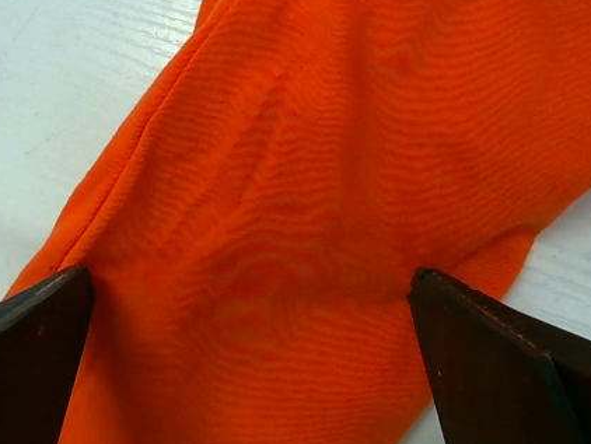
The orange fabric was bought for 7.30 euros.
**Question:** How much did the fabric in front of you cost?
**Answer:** The fabric cost 7.30 euros.

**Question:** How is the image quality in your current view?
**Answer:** The picture is bright enough but a little soft and grainy, with wavy moiré-like lines in places.

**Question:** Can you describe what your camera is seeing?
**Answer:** A piece of bright orange fabric with soft folds lies on a whitish surface, with my two dark gripper fingers at the lower left and lower right.

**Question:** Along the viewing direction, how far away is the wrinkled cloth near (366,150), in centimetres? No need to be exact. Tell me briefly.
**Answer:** In this image, the depth of the wrinkled cloth near (366,150) is roughly 15 cm.

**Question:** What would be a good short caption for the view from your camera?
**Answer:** Orange fabric between gripper fingers

